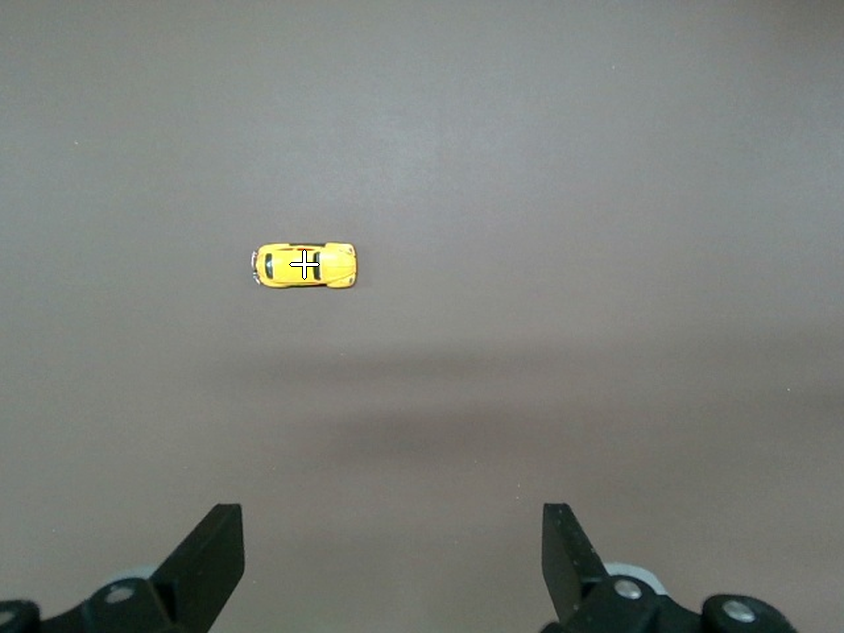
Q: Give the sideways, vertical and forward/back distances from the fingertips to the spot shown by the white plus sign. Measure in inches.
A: 4.6 inches left, 3.5 inches up, 14.8 inches forward.
